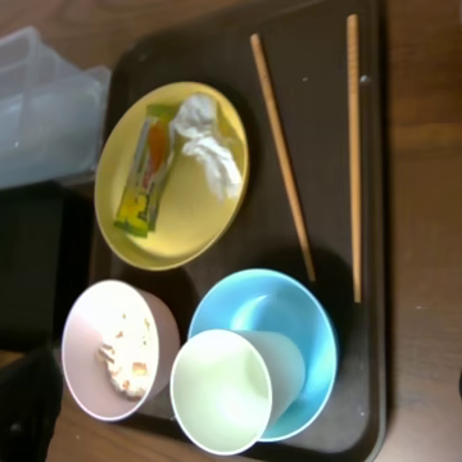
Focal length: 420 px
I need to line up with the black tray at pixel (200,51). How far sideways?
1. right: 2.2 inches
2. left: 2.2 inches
2. left: 2.2 inches
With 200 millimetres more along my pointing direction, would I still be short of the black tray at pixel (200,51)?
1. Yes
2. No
1. Yes
